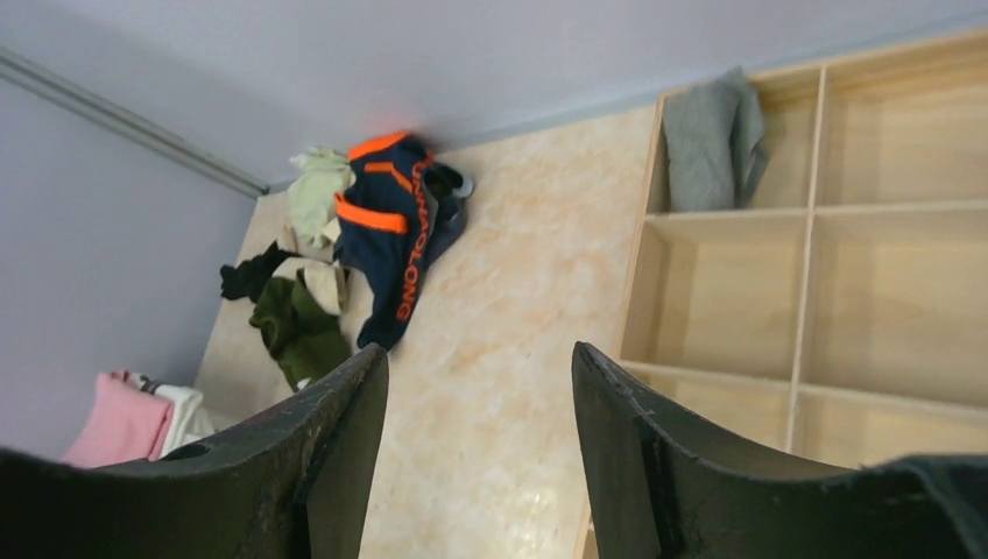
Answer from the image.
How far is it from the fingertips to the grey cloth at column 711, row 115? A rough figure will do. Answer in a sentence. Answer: Distance is 29 centimeters.
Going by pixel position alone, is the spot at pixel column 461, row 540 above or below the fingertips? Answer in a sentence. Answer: In the photo, the spot at pixel column 461, row 540 is below the fingertips.
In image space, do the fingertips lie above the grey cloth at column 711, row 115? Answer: No.
